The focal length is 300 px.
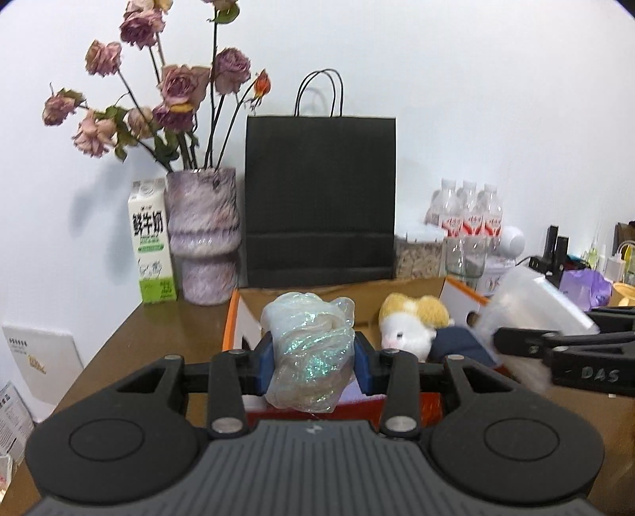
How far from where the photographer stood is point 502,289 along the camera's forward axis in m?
0.182

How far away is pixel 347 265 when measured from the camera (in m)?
0.519

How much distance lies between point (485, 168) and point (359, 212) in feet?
1.244

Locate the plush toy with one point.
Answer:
[412,322]

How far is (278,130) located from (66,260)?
2.075 feet

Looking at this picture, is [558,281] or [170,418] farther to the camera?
[558,281]

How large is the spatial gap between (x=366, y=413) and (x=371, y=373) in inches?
5.02

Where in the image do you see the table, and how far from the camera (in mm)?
(158, 330), 425 mm

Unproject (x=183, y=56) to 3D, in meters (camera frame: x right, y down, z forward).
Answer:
(-0.280, -0.447, 0.467)

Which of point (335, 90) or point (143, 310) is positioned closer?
point (143, 310)

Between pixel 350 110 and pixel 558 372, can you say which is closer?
pixel 558 372

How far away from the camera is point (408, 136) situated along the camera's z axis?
568mm

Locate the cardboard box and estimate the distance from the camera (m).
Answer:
(416, 284), 0.440 m

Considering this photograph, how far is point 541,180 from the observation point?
2.043ft

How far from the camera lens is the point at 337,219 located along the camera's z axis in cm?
49.6

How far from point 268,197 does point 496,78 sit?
64.7 cm

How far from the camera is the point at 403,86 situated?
1.744ft

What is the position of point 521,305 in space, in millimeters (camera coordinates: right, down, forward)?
(141, 27, 166)

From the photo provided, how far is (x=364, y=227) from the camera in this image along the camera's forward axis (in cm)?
50.0

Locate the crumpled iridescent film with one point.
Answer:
(311, 349)

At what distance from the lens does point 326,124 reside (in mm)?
454
